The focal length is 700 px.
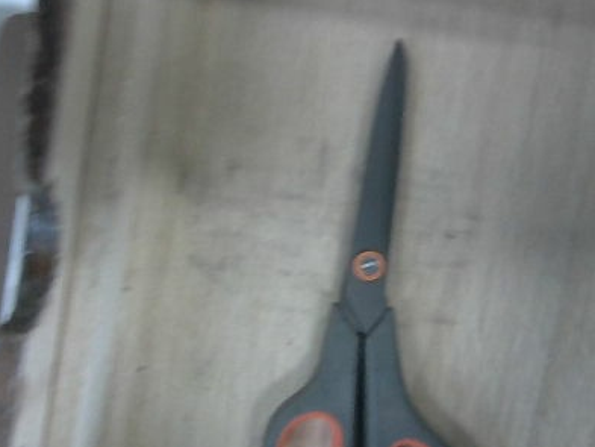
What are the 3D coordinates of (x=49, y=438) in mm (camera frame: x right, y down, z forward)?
(-79, 68, 219)

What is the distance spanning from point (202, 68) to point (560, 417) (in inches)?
7.23

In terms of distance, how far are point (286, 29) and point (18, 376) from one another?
0.15m

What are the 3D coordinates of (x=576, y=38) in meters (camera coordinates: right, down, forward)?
(0.100, -0.067, 0.258)

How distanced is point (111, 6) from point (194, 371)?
13.1cm

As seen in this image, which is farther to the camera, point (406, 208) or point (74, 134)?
point (406, 208)

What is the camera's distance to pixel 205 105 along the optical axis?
0.26 metres

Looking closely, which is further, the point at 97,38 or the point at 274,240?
the point at 274,240

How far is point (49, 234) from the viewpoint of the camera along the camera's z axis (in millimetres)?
202

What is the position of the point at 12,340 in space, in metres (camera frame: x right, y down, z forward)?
(-0.079, 0.032, 0.190)

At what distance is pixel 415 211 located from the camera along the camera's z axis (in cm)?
25.8

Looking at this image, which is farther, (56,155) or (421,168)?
(421,168)

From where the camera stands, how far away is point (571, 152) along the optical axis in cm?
25.9

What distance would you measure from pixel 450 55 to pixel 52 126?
145 mm

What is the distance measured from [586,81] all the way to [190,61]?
0.14m

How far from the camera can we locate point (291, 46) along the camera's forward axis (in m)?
0.26

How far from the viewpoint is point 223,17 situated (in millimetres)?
254

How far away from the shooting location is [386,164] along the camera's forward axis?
254mm

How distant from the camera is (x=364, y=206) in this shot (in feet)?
0.84

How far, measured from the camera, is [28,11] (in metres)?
0.22
